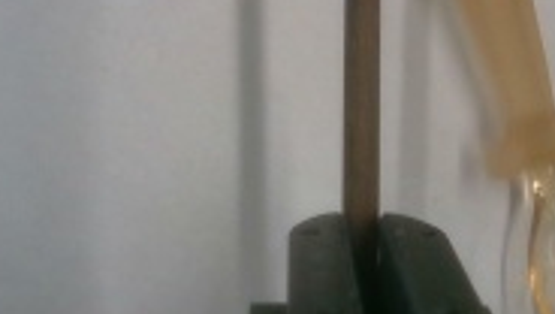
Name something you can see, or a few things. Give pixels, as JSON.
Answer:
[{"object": "thin brown stick", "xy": [360, 43]}]

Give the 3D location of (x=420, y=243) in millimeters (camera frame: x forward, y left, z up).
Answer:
(88, -20, -12)

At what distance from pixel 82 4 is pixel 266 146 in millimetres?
48

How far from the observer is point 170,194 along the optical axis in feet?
0.465

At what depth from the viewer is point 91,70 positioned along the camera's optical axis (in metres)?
0.142

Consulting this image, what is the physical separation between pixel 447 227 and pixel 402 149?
0.021 metres

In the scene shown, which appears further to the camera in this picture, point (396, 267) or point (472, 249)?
point (472, 249)

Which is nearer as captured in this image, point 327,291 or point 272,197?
point 327,291

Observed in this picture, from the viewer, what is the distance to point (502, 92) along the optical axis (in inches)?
5.96

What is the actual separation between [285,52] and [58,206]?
5.8cm

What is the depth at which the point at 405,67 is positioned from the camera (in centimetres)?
15.1

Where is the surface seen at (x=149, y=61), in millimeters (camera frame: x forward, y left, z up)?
(143, 27, 20)

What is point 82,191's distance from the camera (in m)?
0.139

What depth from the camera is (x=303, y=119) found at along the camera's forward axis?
14.7 cm

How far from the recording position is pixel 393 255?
0.084 meters

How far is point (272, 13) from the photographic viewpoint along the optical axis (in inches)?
5.81
